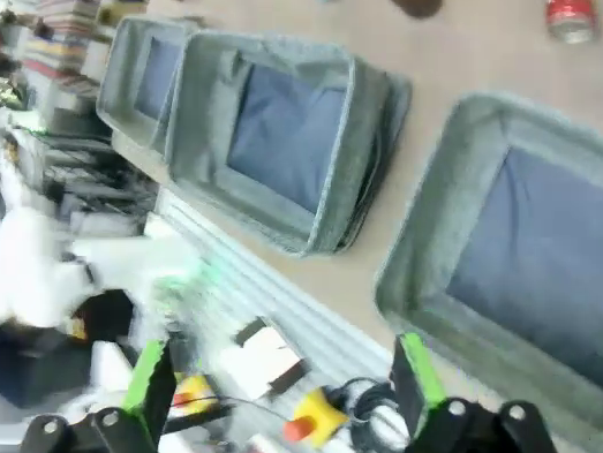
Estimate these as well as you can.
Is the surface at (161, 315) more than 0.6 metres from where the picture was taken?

Yes.

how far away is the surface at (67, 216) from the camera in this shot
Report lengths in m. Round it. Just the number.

2.33

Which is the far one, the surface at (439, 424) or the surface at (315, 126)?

surface at (315, 126)

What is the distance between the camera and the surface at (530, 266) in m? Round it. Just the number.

0.34

